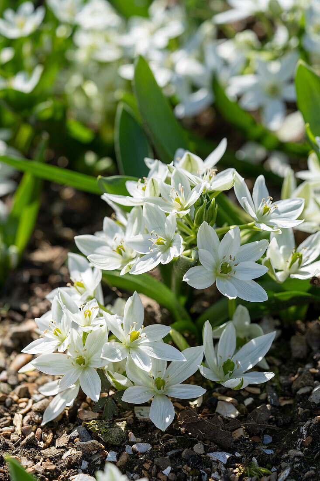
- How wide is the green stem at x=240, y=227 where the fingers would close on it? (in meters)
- 0.003 meters
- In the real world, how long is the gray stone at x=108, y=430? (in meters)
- 0.018 meters
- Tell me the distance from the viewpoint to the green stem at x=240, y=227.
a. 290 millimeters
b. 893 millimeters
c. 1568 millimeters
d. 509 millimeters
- a
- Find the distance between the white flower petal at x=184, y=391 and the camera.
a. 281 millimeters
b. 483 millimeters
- a
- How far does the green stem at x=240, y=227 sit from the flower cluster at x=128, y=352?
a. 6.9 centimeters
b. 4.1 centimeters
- a
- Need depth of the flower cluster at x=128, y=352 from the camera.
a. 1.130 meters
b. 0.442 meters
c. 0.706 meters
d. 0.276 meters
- d
